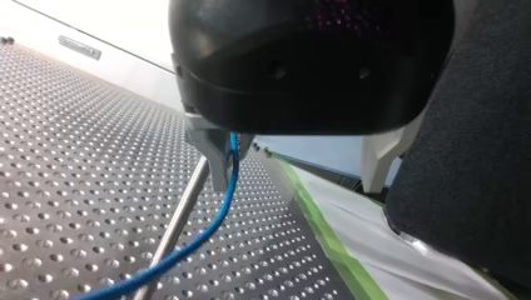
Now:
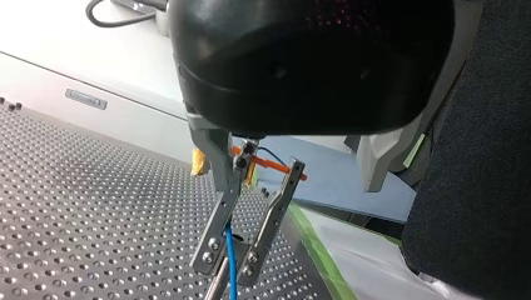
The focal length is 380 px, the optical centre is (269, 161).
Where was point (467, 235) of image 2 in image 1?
[450, 198]
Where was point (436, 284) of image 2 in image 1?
[416, 243]
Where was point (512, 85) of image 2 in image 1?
[507, 54]
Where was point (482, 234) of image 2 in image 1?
[464, 197]
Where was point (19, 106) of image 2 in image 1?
[11, 41]
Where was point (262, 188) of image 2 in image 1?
[253, 142]
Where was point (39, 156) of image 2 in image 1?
[32, 83]
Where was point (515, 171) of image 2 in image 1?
[501, 138]
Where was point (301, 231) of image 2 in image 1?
[288, 181]
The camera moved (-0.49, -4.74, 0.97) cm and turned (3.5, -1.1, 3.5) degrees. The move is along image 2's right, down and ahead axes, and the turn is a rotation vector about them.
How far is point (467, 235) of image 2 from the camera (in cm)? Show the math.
Match in image 1: (450, 198)
Lens distortion: small
Without the rotation = (450, 198) rotated by (-3.5, 1.1, -3.5) degrees = (463, 210)
Parallax in y = 210 - 235 = -25 px
Pixels from centre = 210 - 161 = 49 px
Depth = (focal length * move down - pixels from centre * move ahead) / parallax = (380 * (-4.74) - 49 * 0.97) / (-25) = (-1801.2 - 47.53) / (-25) = -1848.73 / (-25) = 73.9 cm
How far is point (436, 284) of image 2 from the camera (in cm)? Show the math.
Match in image 1: (416, 243)
Lens distortion: small
Without the rotation = (416, 243) rotated by (-3.5, 1.1, -3.5) degrees = (432, 259)
Parallax in y = 259 - 284 = -25 px
Pixels from centre = 259 - 161 = 98 px
Depth = (focal length * move down - pixels from centre * move ahead) / parallax = (380 * (-4.74) - 98 * 0.97) / (-25) = (-1801.2 - 95.06) / (-25) = -1896.26 / (-25) = 75.9 cm
